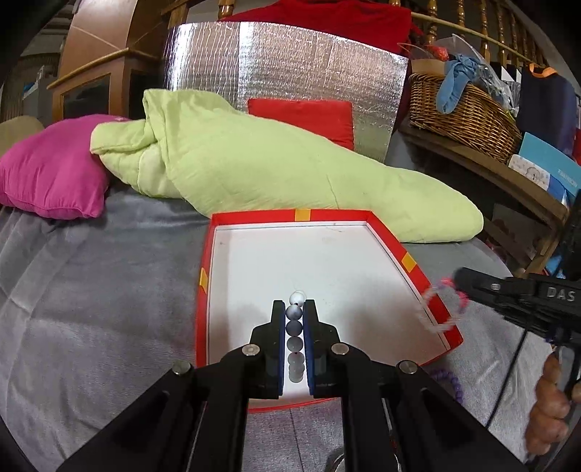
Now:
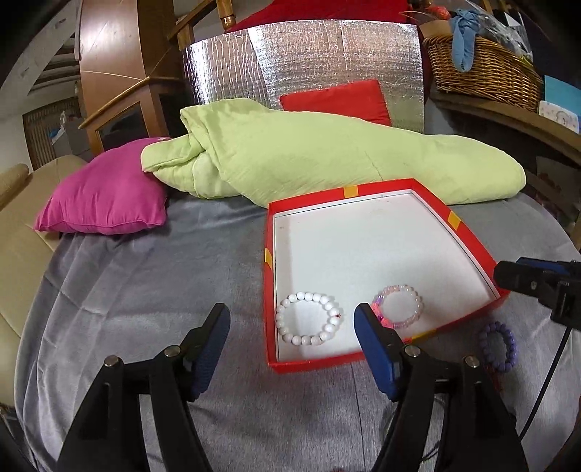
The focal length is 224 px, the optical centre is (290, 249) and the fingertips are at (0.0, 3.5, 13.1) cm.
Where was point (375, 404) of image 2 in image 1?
[318, 453]
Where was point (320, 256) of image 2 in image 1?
[261, 284]
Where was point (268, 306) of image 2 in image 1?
[200, 335]
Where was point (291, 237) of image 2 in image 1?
[231, 256]
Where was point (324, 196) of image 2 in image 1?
[273, 216]
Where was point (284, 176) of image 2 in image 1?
[235, 186]
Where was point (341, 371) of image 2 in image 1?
[279, 417]
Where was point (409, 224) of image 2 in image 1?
[360, 259]
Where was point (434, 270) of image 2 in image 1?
[381, 312]
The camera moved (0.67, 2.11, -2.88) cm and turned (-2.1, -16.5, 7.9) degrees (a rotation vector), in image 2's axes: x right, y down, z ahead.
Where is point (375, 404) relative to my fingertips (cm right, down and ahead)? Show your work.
In image 1: (318, 453)
Lens distortion: too large to triangulate
Estimated depth ≈ 14.1 cm
Right of the camera ≈ 7.0 cm
Down from the camera ≈ 12.8 cm
Offset = (right, down, depth) - fingertips = (7.0, 12.8, 14.1) - (0.0, 3.5, 13.1) = (7.0, 9.3, 1.0) cm
Would the fingertips close on that exact spot? no
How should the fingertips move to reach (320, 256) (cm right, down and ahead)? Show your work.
In image 1: (261, 284)
Lens distortion: small
Without the rotation = (261, 284) rotated by (2.1, 16.5, -7.9) degrees = (330, 275)
Disparity in y = 275 - 256 = 19 px
Pixels from centre = 275 - 249 = 26 px
Depth = (focal length * move down - pixels from centre * move ahead) / disparity = (224 * 2.11 - 26 * (-2.88)) / 19 = (472.64 - (-74.88)) / 19 = 547.52 / 19 = 28.8 cm
Right of the camera = (x - centre x) * depth / focal length = (320 - 290) * 28.8 / 224 = 3.9 cm
Down from the camera = (y - centre y) * depth / focal length = (256 - 249) * 28.8 / 224 = 0.9 cm
Offset = (right, down, depth) - fingertips = (3.9, 0.9, 28.8) - (0.0, 3.5, 13.1) = (3.9, -2.6, 15.7) cm
Would the fingertips close on that exact spot? no
